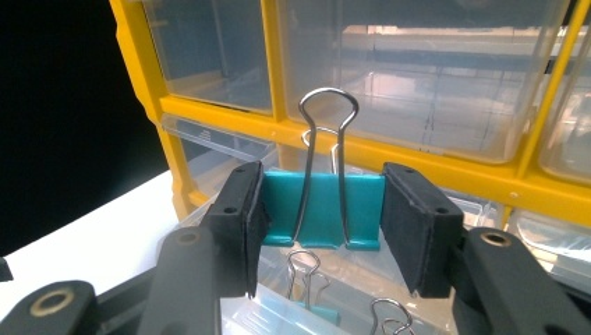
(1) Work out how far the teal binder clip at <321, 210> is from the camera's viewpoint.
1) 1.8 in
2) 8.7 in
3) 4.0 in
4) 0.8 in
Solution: 3)
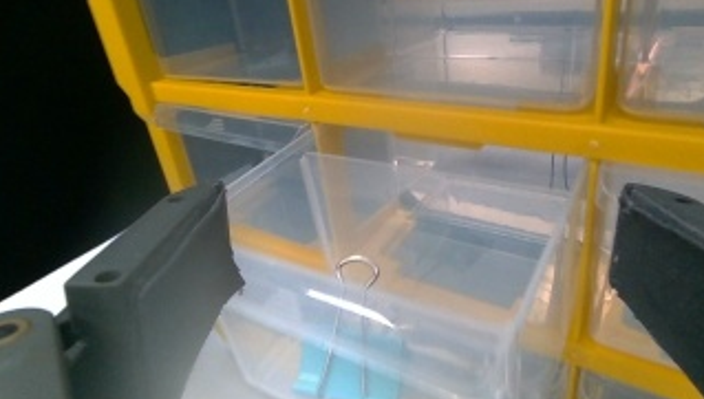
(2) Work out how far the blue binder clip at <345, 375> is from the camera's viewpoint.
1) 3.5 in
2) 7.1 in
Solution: 2)
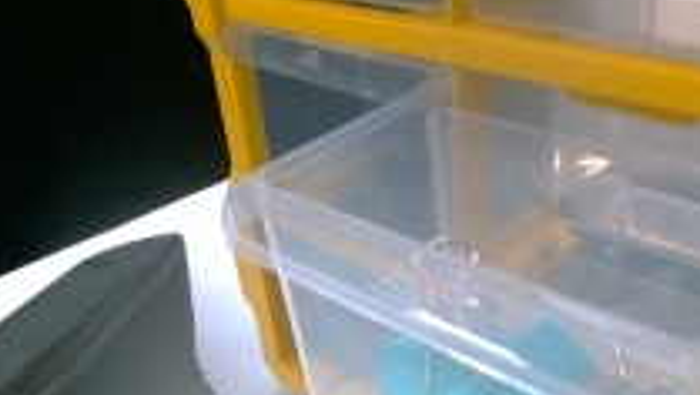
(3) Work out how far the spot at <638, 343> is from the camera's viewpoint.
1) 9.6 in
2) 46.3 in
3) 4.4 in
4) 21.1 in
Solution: 3)
